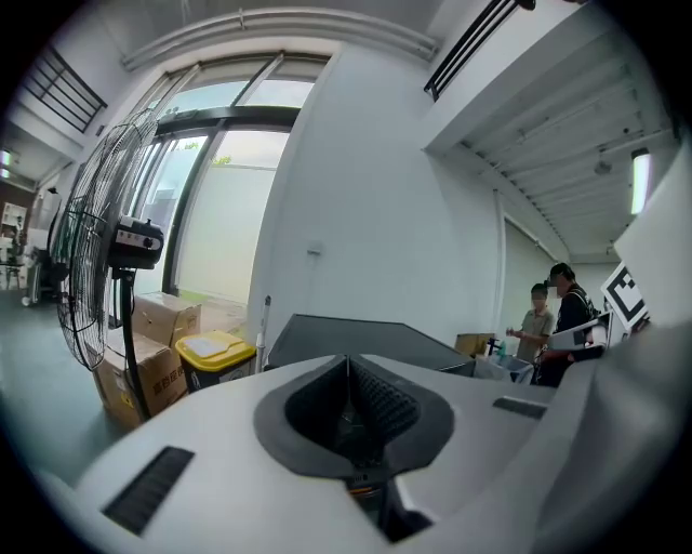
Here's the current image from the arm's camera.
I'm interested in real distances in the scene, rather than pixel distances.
Question: If I drew a straight line from the point at <345, 157> to the point at <301, 218>, how long would it be? No need to be exact. Write numbers in words.
Answer: Fifty-nine centimetres.

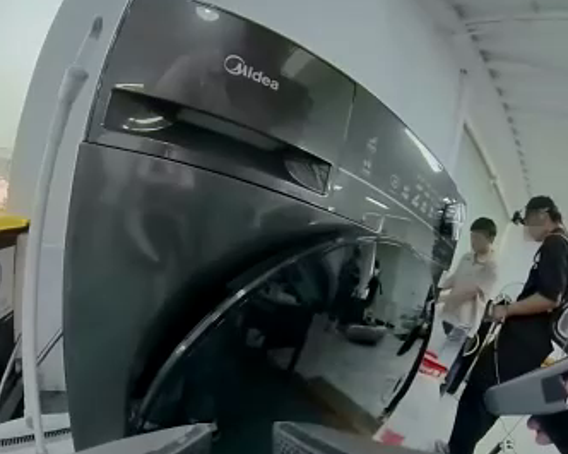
Question: If I drew a straight line from the point at <394, 227> to the point at <442, 112>, how long would it be? No need to be exact. Write numbers in words.
Answer: One hundred ninety-six centimetres.

